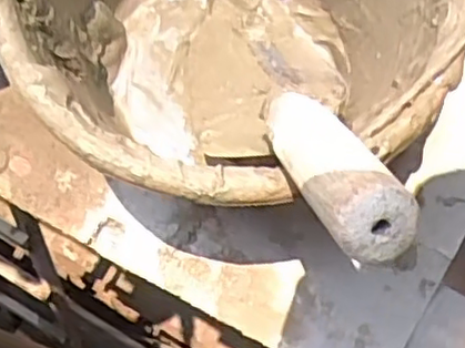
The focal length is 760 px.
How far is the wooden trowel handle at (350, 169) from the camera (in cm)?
32.0
